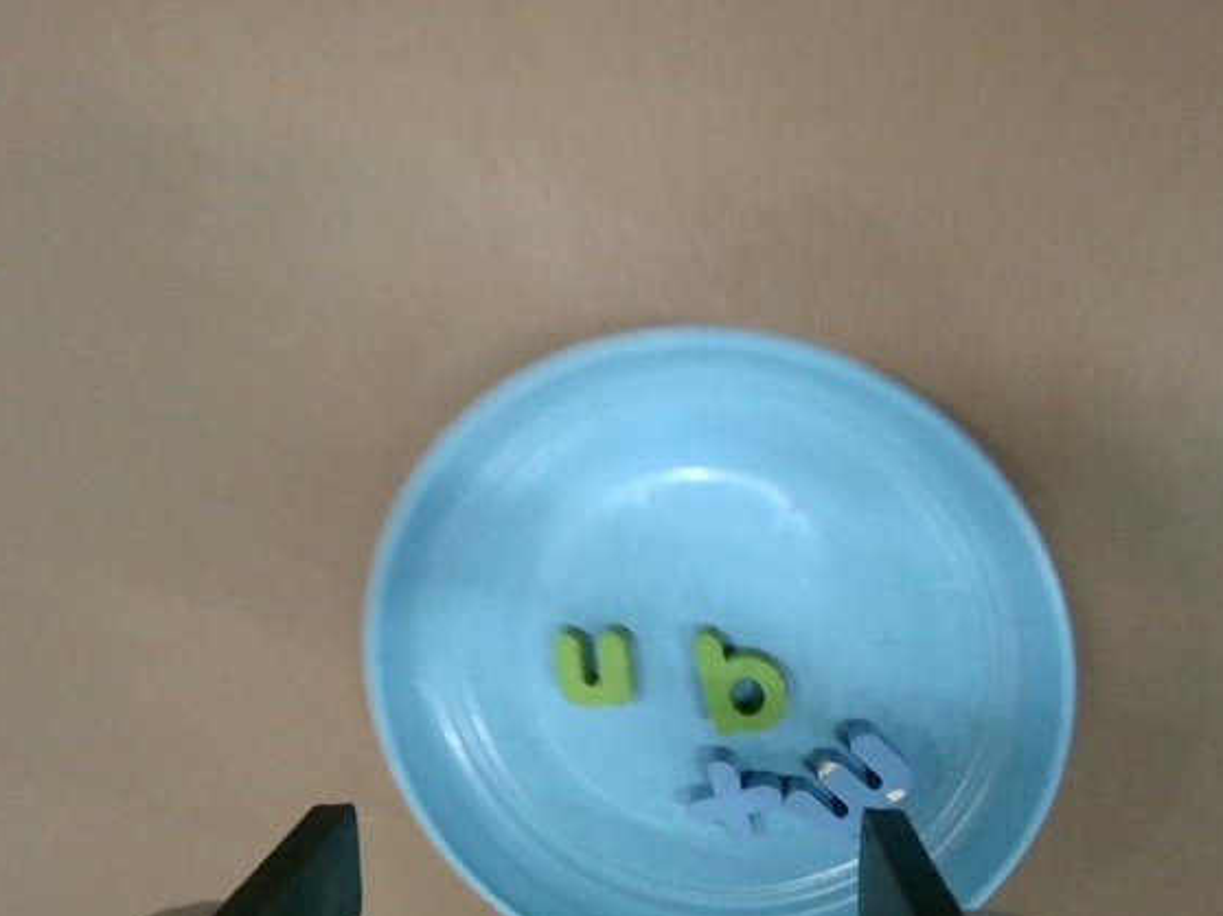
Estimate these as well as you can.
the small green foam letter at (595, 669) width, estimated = 2.3 cm.
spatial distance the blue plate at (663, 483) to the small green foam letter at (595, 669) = 6.2 cm.
